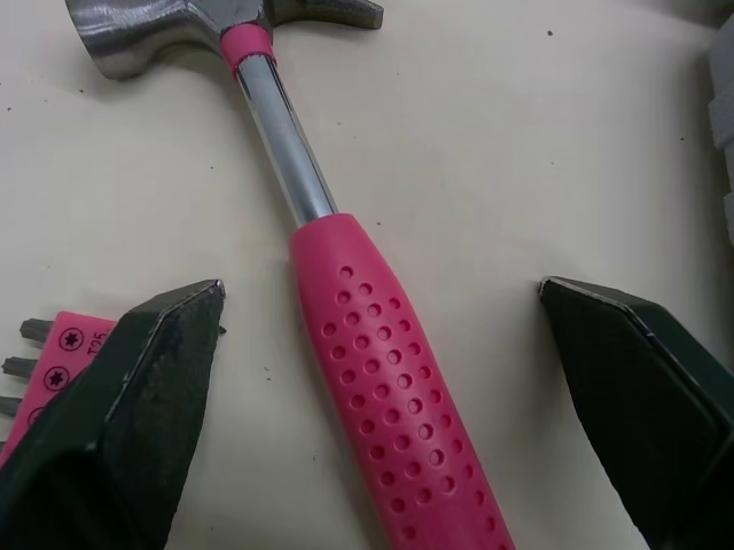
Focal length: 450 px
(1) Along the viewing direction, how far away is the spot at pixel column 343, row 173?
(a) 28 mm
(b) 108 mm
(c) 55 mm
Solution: b
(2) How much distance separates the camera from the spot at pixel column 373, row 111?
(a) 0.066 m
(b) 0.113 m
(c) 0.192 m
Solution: b
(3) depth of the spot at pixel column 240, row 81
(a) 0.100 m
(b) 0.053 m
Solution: a
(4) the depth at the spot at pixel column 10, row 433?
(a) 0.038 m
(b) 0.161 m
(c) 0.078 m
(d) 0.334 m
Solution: c
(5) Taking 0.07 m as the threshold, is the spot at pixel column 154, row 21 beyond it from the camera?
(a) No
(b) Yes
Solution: b
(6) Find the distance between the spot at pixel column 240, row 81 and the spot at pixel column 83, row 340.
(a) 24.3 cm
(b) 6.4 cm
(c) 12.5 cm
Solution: b
